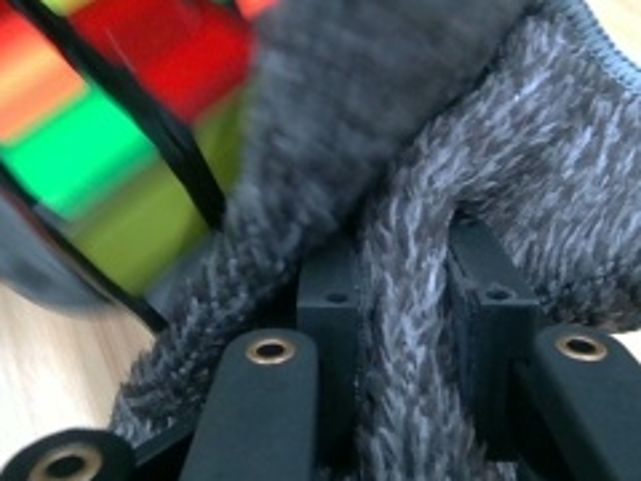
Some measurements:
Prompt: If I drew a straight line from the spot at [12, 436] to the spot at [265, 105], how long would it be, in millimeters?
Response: 156

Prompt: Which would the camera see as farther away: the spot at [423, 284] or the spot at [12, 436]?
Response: spot at [12, 436]

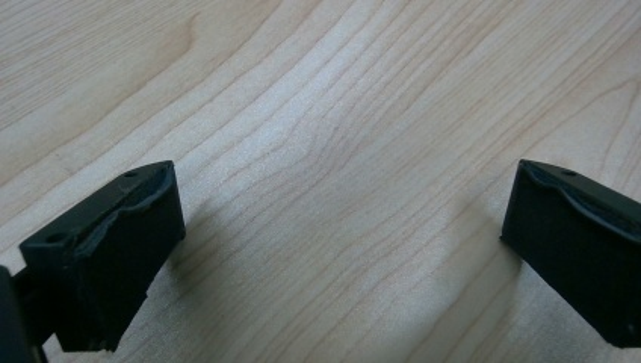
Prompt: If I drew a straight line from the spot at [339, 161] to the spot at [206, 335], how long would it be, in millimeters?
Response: 62

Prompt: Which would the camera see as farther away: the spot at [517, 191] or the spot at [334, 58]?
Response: spot at [334, 58]

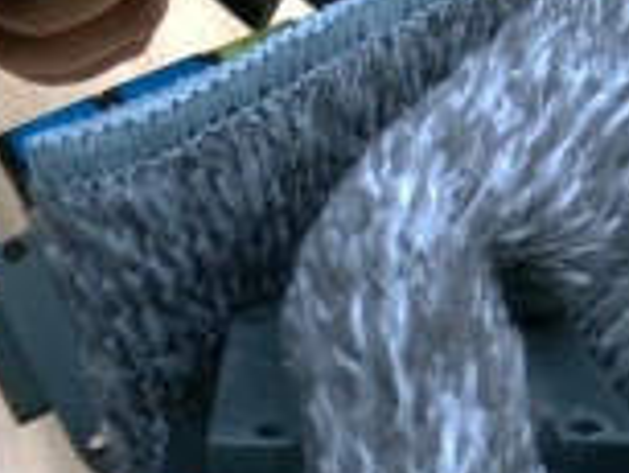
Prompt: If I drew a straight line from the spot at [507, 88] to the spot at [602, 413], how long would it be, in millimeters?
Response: 30

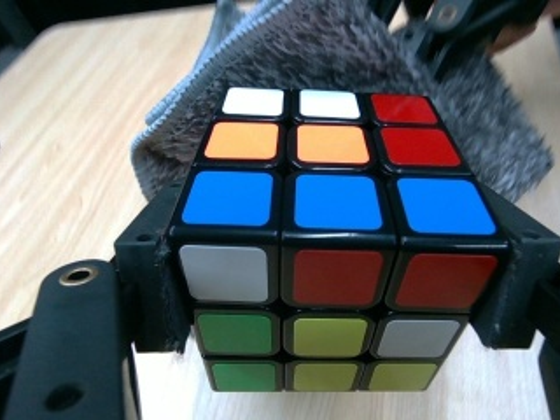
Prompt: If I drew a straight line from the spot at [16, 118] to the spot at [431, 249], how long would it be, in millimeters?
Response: 474

